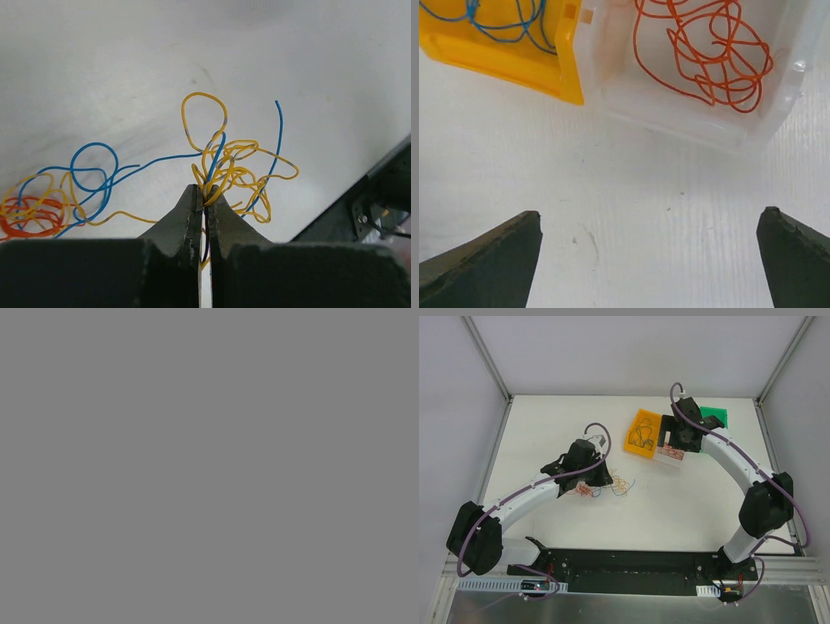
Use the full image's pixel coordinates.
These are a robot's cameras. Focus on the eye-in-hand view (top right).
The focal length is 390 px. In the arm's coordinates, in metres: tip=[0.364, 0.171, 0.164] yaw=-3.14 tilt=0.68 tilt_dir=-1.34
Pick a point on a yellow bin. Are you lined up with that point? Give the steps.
Yellow bin: at (487, 41)
Going straight down, the gripper lands at: (681, 146)
Gap right in the image ≈ -0.126 m
Gap up in the image ≈ 0.073 m
Image right, in the arm's axes = (cos(yaw), sin(yaw)) = (cos(-3.14), sin(-3.14)) = (-1.000, -0.002)
Image up, in the arm's axes = (-sin(yaw), cos(yaw)) = (0.002, -1.000)
Move = gap right · image right + gap up · image up = -0.126 · (-1.000, -0.002) + 0.073 · (0.002, -1.000) = (0.126, -0.073) m
Target = tip + move = (0.364, 0.171) + (0.126, -0.073) = (0.490, 0.098) m
Distance to move = √(0.126² + (-0.073)²) = 0.146 m
Lined up (within 0.02 m)? 0.146 ≥ 0.02, so no
